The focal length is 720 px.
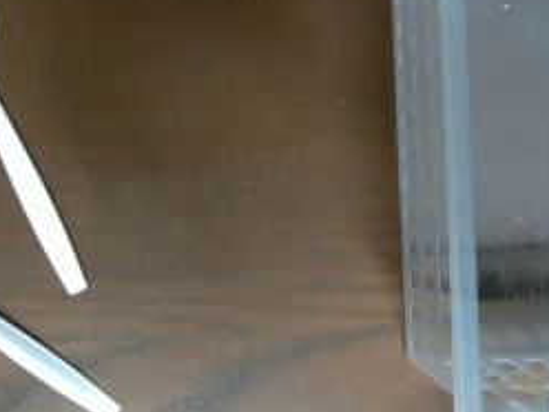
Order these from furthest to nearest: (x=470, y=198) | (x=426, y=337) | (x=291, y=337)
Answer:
(x=291, y=337), (x=426, y=337), (x=470, y=198)

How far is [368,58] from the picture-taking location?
12.77 inches

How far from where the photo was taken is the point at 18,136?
29.8 cm

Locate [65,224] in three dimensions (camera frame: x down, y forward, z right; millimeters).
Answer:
(8, 300, -89)

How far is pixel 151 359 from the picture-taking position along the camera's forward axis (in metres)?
0.303

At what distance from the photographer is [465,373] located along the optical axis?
23.4 centimetres

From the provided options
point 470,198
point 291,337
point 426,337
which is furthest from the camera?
point 291,337

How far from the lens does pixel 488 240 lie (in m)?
0.327

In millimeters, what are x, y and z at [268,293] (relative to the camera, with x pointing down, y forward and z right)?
(37, 312, -3)

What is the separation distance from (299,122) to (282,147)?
0.013 m

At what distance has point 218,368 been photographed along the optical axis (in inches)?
12.09

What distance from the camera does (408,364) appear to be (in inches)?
12.61

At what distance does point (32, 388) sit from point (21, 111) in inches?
4.61

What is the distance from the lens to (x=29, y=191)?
298 millimetres

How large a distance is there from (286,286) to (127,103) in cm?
10.5

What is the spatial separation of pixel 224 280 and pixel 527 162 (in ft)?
0.476

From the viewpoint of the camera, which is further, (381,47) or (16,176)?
(381,47)

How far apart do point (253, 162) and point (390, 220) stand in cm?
6.5

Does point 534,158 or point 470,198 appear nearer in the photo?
point 470,198

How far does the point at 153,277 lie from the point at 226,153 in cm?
6.2

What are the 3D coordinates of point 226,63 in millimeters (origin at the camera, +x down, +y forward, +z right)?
(-63, 314, -21)

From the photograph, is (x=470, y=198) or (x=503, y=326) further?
(x=503, y=326)

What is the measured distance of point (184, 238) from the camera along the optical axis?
12.11 inches
